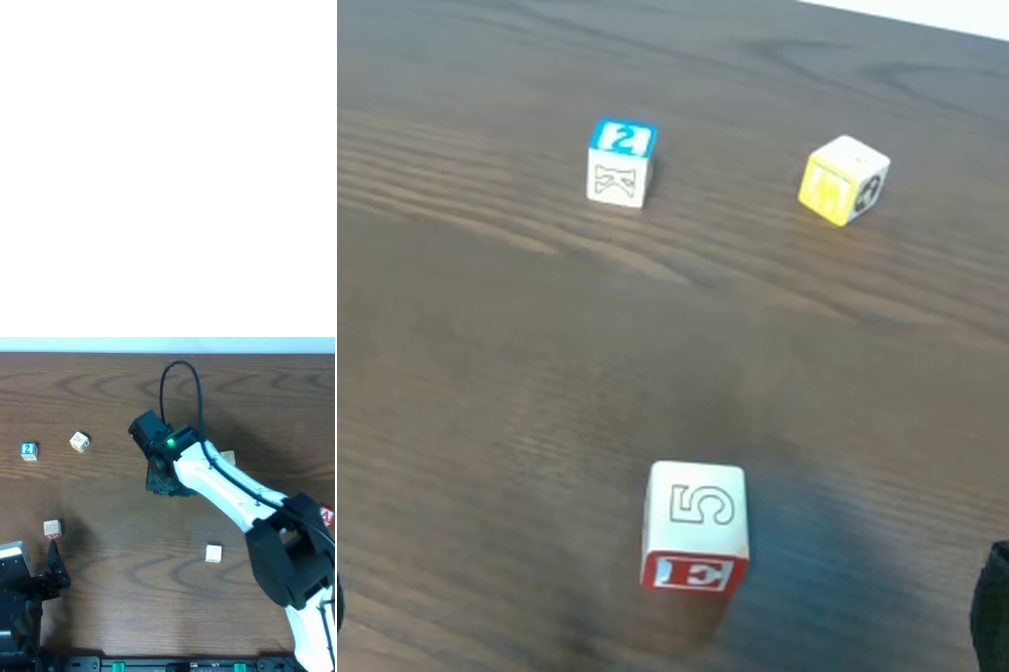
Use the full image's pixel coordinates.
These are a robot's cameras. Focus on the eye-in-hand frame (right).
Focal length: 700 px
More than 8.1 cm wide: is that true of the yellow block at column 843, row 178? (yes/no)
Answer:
No
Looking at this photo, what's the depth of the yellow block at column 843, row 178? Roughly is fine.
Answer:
34 cm
